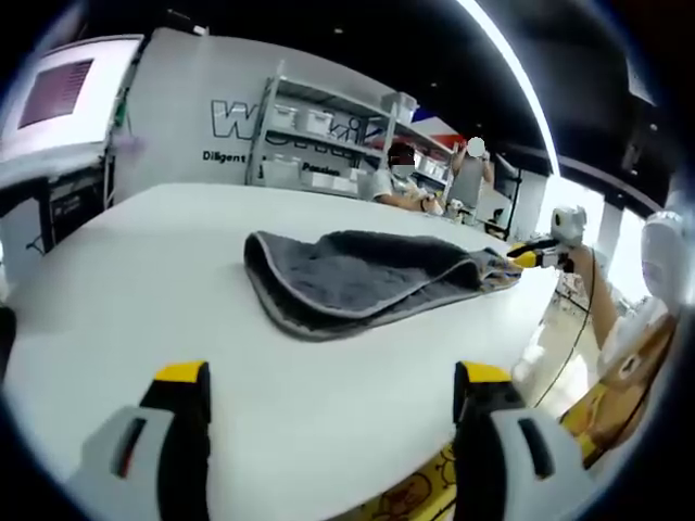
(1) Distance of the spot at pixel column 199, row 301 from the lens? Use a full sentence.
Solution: Seen from the camera, the spot at pixel column 199, row 301 lies at a depth of 17 cm.
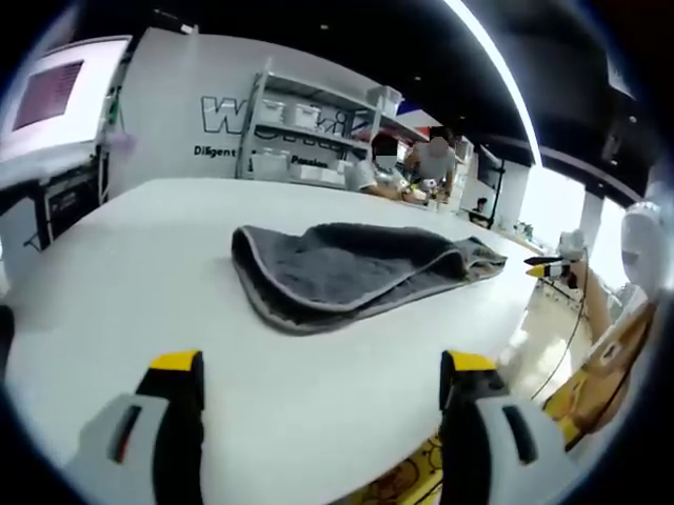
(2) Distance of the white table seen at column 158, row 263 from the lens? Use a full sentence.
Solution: Seen from the camera, the white table seen at column 158, row 263 lies at a depth of 20 cm.
